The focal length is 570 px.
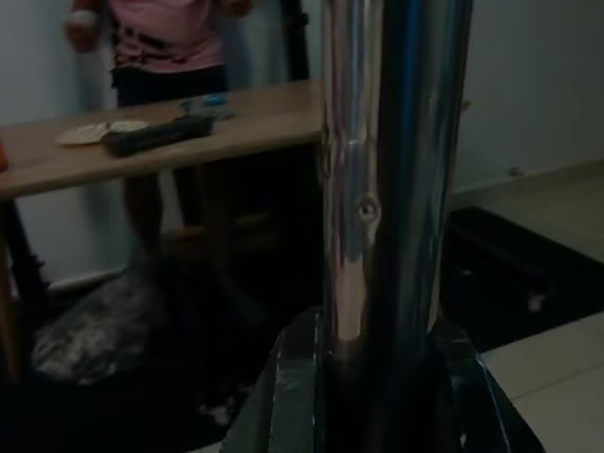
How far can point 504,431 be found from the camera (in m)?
0.070

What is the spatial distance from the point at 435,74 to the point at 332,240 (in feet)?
0.085

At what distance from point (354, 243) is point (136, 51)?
163.1 centimetres

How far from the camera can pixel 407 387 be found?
3.19 inches

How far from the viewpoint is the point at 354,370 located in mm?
81

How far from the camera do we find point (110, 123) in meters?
1.173

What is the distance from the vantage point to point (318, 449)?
68mm

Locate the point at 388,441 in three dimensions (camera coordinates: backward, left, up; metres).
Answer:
(-0.083, -0.013, -0.032)

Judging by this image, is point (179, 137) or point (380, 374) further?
point (179, 137)

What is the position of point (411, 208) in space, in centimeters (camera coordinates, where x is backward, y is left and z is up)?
(-7.3, -1.4, 0.2)

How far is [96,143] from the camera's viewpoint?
104.8 centimetres

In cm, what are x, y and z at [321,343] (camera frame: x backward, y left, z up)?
(-8.7, -0.3, -1.8)

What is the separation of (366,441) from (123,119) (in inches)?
50.16

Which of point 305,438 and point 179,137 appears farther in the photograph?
point 179,137

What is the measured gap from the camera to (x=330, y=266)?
0.081m

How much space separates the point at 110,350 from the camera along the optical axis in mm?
1445

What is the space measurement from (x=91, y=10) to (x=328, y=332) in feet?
5.543

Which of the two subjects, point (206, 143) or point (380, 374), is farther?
point (206, 143)

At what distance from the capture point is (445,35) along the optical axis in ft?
0.221

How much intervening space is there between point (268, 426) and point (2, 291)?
4.827ft

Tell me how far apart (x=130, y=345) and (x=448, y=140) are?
1.506 metres
